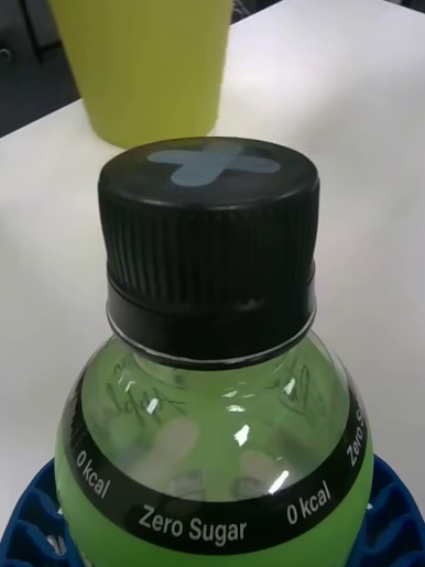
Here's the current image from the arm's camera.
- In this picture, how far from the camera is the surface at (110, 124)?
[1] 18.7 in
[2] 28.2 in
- [1] 18.7 in
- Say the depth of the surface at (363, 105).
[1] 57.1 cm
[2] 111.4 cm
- [1] 57.1 cm
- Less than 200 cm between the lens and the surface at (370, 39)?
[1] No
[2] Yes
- [2] Yes
